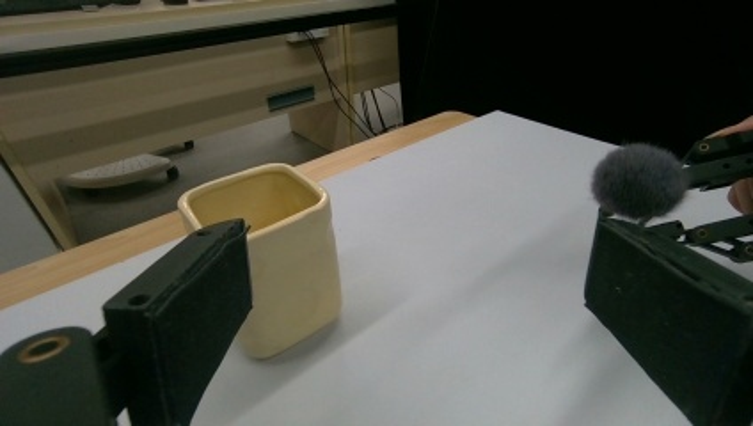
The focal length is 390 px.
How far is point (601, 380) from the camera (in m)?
0.251
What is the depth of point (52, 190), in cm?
131.3
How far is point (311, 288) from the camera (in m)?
0.263
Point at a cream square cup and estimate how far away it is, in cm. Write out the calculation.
Location: (267, 194)
Opposite edges: (239, 173), (313, 332)
Span in pixels = √((313 − 239)² + (332 − 173)²) = 175 px
Real span ≈ 12.8 cm
Distance = focal length × real span / span in pixels = 390 × 12.8 / 175 = 28.5 cm
